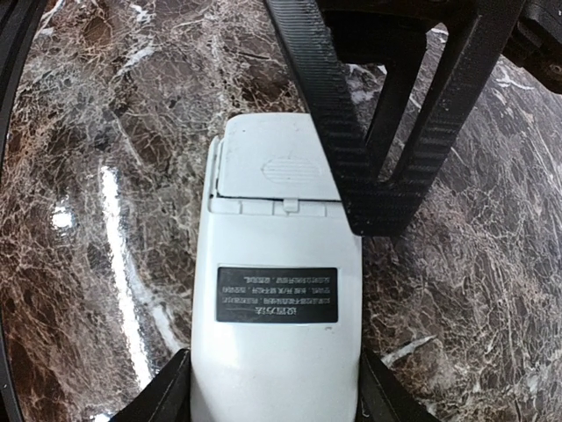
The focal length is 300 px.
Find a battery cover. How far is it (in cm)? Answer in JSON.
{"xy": [281, 167], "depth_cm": 9.9}
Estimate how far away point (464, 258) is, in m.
0.125
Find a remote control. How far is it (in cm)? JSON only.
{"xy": [277, 246], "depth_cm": 9.2}
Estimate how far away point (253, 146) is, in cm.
10.1
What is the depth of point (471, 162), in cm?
14.7
